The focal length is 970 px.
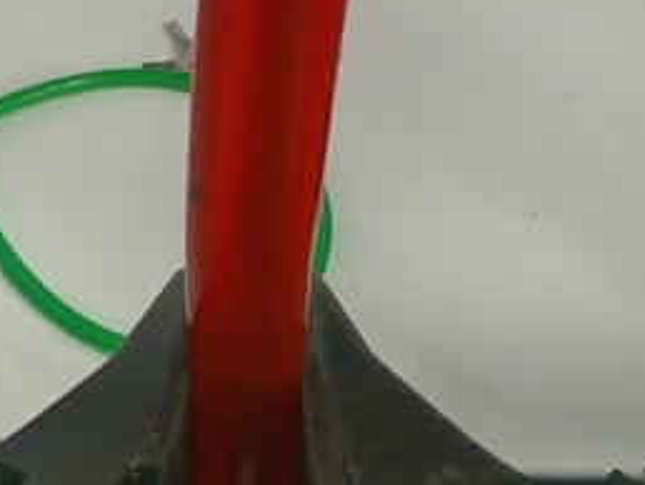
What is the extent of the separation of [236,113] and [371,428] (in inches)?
1.20

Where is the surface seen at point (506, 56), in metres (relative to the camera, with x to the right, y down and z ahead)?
(0.125, -0.128, 0.664)

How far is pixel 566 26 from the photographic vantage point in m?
0.68

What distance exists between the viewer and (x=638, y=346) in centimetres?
60.4

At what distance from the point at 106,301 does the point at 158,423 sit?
0.48m

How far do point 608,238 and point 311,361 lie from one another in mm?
552

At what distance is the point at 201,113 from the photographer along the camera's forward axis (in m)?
0.09

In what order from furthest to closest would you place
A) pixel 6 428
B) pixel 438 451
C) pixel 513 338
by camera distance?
pixel 513 338 → pixel 6 428 → pixel 438 451

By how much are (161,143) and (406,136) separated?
157 millimetres

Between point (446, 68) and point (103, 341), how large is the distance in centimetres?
28.9

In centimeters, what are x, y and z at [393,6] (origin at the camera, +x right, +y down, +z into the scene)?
(4.9, -16.3, 66.4)

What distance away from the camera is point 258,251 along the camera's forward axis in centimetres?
9.4

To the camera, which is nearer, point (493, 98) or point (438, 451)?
point (438, 451)

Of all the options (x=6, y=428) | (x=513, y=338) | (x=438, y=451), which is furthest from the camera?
(x=513, y=338)

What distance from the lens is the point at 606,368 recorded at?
23.43 inches

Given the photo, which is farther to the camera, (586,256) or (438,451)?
(586,256)

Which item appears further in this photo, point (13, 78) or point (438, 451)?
point (13, 78)

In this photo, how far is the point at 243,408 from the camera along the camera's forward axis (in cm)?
10.5

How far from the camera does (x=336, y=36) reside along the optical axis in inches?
3.35

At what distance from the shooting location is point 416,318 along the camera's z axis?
58.7 cm

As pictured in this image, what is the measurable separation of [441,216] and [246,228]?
526 mm

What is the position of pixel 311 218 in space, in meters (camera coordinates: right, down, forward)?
(-0.001, -0.002, 0.096)

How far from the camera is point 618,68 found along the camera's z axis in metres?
0.68
